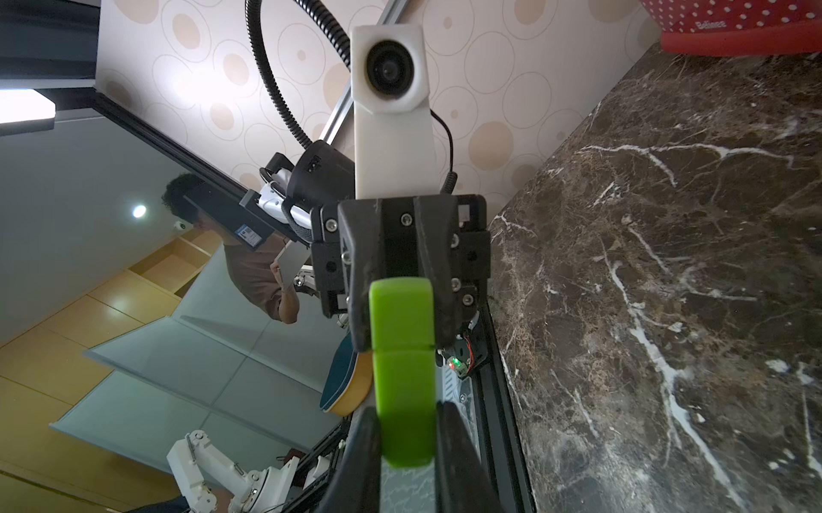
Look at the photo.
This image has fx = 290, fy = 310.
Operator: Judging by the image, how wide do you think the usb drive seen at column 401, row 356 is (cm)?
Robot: 1.8 centimetres.
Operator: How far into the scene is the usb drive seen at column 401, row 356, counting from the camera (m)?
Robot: 0.085 metres.
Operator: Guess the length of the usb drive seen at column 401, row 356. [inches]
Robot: 2.2 inches.
